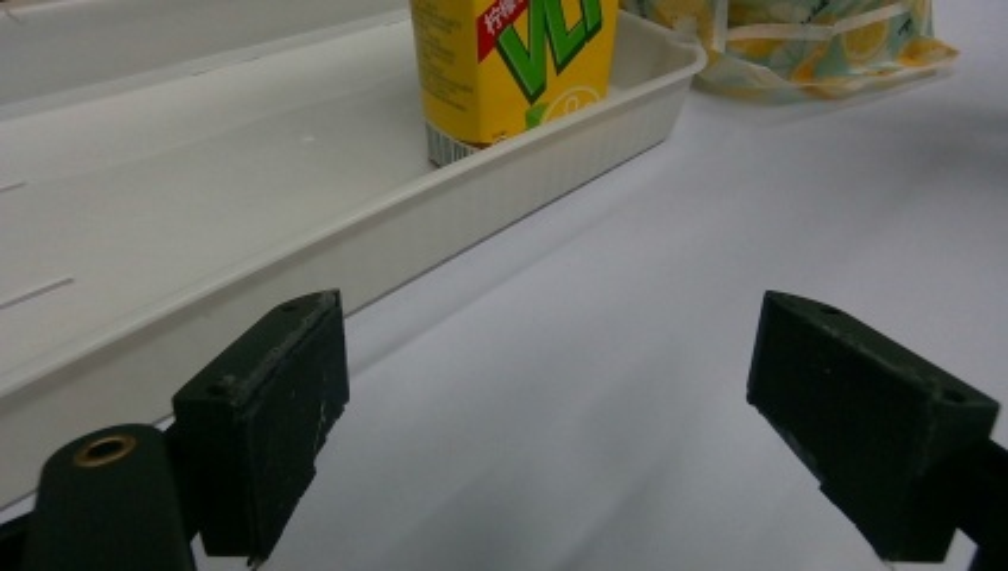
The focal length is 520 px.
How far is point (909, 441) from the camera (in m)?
0.065
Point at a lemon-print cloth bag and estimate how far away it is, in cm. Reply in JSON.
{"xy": [792, 48], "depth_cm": 29.1}
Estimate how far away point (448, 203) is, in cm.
17.0
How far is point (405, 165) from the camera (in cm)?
22.7
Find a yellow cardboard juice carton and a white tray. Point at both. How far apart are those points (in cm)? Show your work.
Yellow cardboard juice carton: pixel (512, 53), depth ≈ 17.7 cm
White tray: pixel (219, 191), depth ≈ 20.8 cm
Gap in the image plane ≈ 12.5 cm
Depth gap = 20.8 − 17.7 = 3.1 cm
Total distance = √(gap in the image plane² + depth gap²) = √(12.5² + 3.1²) = 12.9 cm
